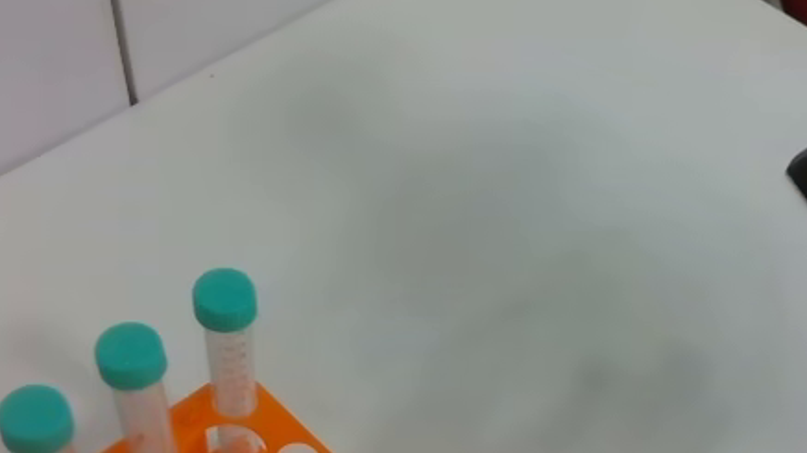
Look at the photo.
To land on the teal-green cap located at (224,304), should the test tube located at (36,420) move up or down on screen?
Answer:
up
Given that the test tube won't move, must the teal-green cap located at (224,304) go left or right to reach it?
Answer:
left
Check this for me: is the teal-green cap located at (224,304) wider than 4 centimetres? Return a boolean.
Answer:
false
